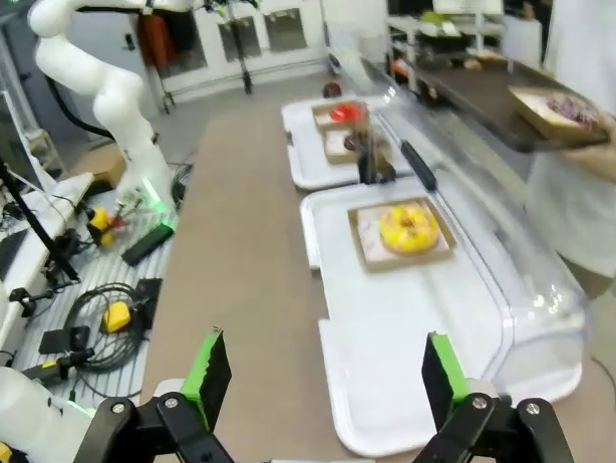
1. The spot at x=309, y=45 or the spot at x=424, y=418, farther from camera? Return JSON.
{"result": "spot at x=309, y=45"}
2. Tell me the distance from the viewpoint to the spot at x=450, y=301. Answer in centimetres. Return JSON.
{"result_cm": 46}
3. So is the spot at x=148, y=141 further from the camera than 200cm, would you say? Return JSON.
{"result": false}
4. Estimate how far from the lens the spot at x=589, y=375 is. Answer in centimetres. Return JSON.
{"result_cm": 33}
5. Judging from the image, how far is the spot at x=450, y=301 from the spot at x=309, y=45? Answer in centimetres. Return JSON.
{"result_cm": 422}
